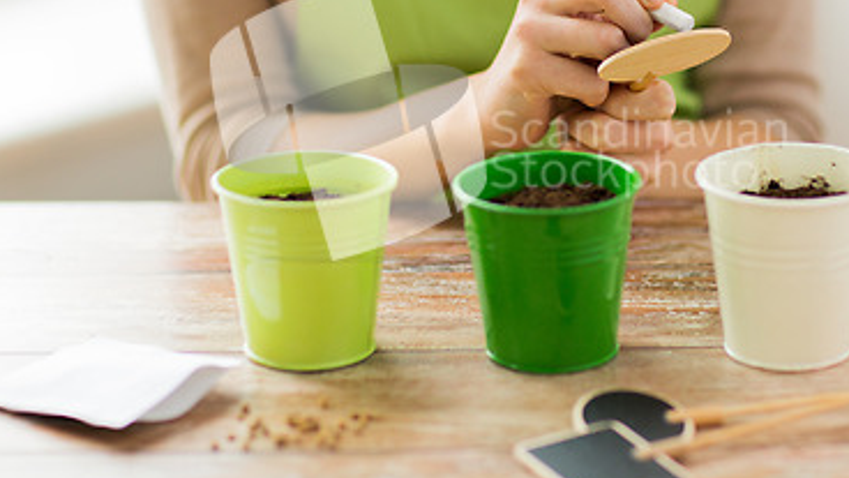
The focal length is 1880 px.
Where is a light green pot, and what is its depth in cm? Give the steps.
Position in the image: (307, 255)
Opposite edges: (305, 153), (310, 370)
Size in pixels = √((310 - 305)² + (370 - 153)²) = 217 px
Physical size ≈ 11.0 cm
Depth = focal length · physical size / size in pixels = 1880 · 11.0 / 217 = 95.3 cm
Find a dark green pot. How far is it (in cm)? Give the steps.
Position in the image: (547, 259)
Opposite edges: (541, 153), (557, 370)
Size in pixels = √((557 - 541)² + (370 - 153)²) = 218 px
Physical size ≈ 10.9 cm
Depth = focal length · physical size / size in pixels = 1880 · 10.9 / 218 = 94.0 cm
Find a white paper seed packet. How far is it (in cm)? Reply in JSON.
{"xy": [109, 384], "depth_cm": 93.3}
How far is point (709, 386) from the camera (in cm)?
93.1
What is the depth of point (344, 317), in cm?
96.1
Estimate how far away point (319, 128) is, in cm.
130.6
